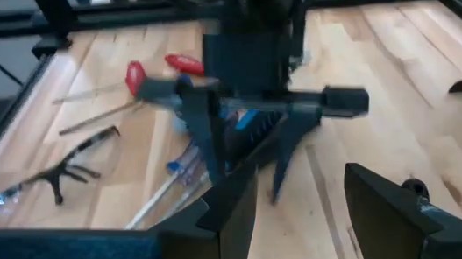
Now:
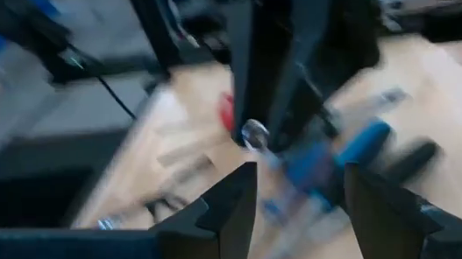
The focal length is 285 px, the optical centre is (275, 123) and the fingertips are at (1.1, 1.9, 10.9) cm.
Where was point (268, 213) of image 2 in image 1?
[172, 172]
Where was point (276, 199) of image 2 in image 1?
[179, 159]
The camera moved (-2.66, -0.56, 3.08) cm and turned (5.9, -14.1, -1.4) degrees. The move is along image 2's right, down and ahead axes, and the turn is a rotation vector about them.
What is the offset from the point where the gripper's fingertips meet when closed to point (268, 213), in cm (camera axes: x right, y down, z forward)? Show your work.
Match in image 1: (172, 172)
Lens distortion: small
Corrected for the turn = (172, 172) rotated by (-5.9, 14.1, 1.4) degrees = (243, 198)
Parallax in x = 243 − 268 = -25 px
Pixels from centre = 243 − 275 = -32 px
Depth = (focal length × move right − pixels from centre × move ahead) / parallax = (285 × (-2.66) − (-32) × 3.08) / (-25) = (-758.1 − (-98.56)) / (-25) = -659.54 / (-25) = 26.4 cm
Right of the camera ≈ -0.6 cm
Down from the camera ≈ 8.5 cm
From the fingertips = (right, down, depth) − fingertips = (-0.6, 8.5, 26.4) − (1.1, 1.9, 10.9) = (-1.7, 6.6, 15.5) cm
If I closed now, would that point be between the fingertips? no
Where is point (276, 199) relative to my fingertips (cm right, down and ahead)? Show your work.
Match in image 1: (179, 159)
Lens distortion: small
Corrected for the turn = (179, 159) rotated by (-5.9, 14.1, 1.4) degrees = (250, 185)
Parallax in x = 250 − 276 = -26 px
Pixels from centre = 250 − 275 = -25 px
Depth = (focal length × move right − pixels from centre × move ahead) / parallax = (285 × (-2.66) − (-25) × 3.08) / (-26) = (-758.1 − (-77)) / (-26) = -681.1 / (-26) = 26.2 cm
Right of the camera = (x − centre x) × depth / focal length = (276 − 275) × 26.2 / 285 = 0.1 cm
Down from the camera = (y − centre y) × depth / focal length = (199 − 123) × 26.2 / 285 = 7.0 cm
From the fingertips = (right, down, depth) − fingertips = (0.1, 7.0, 26.2) − (1.1, 1.9, 10.9) = (-1.0, 5.1, 15.3) cm
If I closed now, would that point be between the fingertips? no
